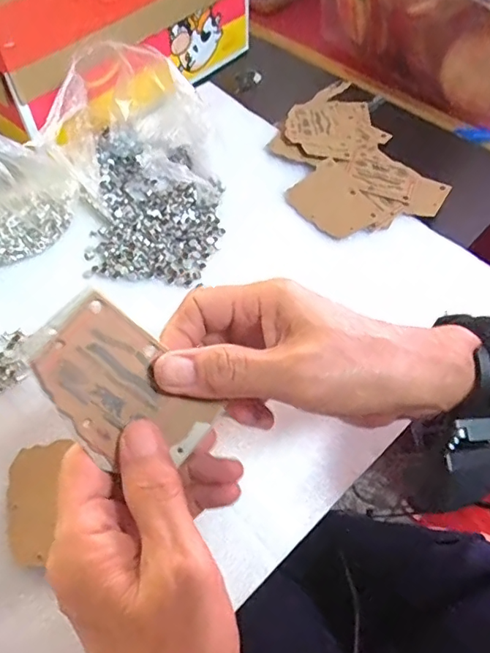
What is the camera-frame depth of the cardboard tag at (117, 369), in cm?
22.5
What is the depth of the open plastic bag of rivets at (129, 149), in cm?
40.4
